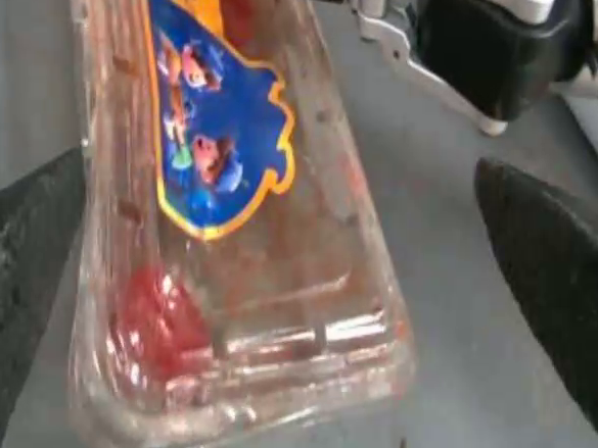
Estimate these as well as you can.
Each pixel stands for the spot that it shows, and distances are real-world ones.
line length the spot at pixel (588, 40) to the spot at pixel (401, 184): 9.7 centimetres
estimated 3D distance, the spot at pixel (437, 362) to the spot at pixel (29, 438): 15.0 centimetres
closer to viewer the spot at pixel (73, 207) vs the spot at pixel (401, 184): the spot at pixel (73, 207)
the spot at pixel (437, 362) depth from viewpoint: 20.6 centimetres
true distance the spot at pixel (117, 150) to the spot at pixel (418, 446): 12.8 centimetres
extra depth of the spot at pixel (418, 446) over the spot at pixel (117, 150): 5.6 centimetres
